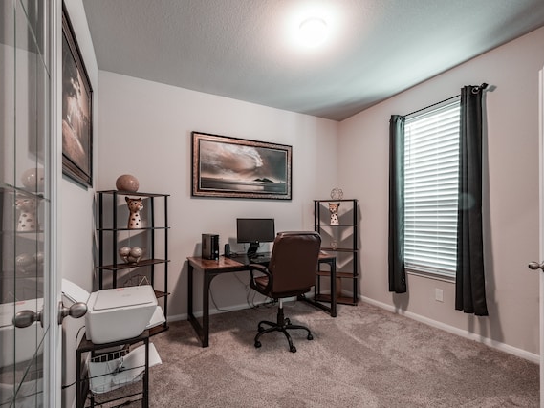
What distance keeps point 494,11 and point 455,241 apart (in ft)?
6.17

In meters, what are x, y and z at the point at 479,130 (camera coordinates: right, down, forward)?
(1.82, -0.65, 2.47)

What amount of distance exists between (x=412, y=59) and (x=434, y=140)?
867 millimetres

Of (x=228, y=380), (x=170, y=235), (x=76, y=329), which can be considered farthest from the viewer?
(x=170, y=235)

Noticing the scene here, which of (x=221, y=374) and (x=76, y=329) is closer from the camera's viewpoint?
(x=76, y=329)

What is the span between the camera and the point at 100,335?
1.41m

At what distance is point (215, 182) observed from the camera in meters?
3.37

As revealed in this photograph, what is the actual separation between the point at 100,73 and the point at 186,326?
267 cm

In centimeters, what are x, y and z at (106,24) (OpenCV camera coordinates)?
(-124, -135, 216)

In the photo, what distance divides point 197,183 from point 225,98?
43.1 inches

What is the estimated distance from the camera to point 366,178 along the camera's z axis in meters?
3.75

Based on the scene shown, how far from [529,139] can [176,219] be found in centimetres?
330

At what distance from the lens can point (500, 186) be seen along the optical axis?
7.86 ft

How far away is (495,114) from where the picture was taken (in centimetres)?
242

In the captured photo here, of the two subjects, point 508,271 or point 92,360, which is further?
point 508,271

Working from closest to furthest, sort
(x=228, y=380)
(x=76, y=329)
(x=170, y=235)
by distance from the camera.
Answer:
(x=76, y=329) < (x=228, y=380) < (x=170, y=235)

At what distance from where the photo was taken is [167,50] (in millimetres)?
2492

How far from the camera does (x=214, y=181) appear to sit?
3368 millimetres

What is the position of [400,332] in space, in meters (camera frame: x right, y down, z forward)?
(1.25, 1.25, 2.77)

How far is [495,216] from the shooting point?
242 centimetres

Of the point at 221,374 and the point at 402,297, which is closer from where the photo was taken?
the point at 221,374

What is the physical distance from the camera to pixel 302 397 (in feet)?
5.95

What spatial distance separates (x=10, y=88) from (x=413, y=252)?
342 cm
